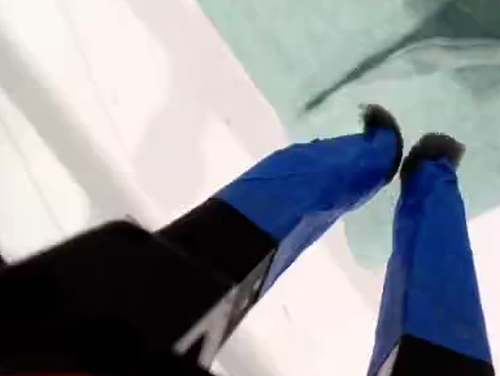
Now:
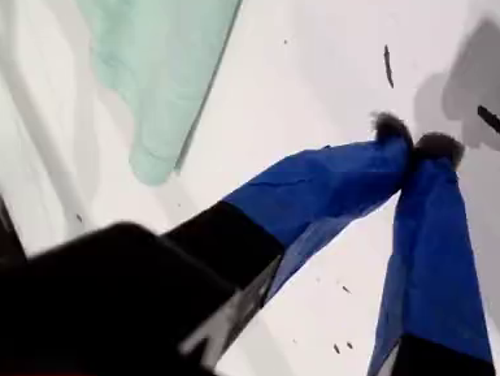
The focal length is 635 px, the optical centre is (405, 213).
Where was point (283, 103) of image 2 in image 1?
out of view
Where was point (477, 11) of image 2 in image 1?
out of view
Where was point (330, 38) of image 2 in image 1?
out of view
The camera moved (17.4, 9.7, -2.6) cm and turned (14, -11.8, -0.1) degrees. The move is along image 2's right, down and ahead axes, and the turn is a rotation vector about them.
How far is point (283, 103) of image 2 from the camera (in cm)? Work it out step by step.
Same point in image 1: out of view, so can't triangulate
Depth ≈ 22.5 cm
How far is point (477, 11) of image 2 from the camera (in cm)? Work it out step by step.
Same point in image 1: out of view, so can't triangulate
Depth ≈ 15.6 cm
